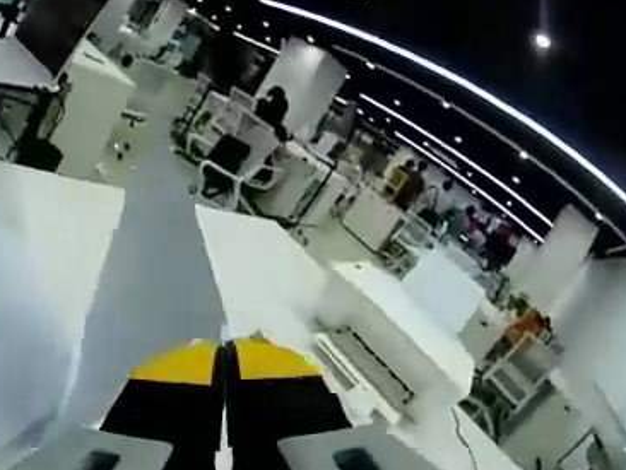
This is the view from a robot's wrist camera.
distance camera point (23, 228)
Report lengths in m. Answer in JSON. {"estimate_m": 0.42}
distance camera point (279, 211)
Report lengths in m. Answer in JSON. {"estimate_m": 3.90}
distance camera point (274, 199)
Report lengths in m. Answer in JSON. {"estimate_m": 3.76}
distance camera point (88, 103)
Report lengths in m. Answer in JSON. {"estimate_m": 1.66}
distance camera point (59, 144)
Report lengths in m. Answer in JSON. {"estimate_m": 1.69}
distance camera point (130, 2)
Report lengths in m. Answer in JSON. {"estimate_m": 2.84}
Using depth, how far is point (23, 228) from point (443, 72)? Report lengths in m. Answer in JSON. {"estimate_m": 4.46}
